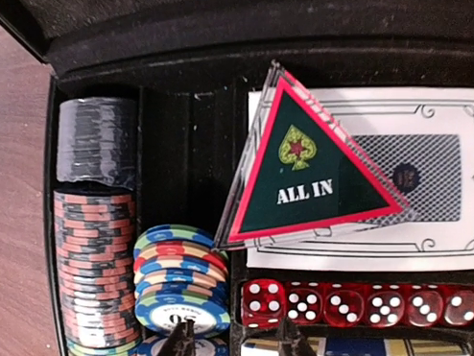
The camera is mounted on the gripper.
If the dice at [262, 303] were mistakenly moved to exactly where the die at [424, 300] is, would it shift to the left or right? Right.
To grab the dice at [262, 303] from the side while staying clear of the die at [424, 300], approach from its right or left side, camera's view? Left.
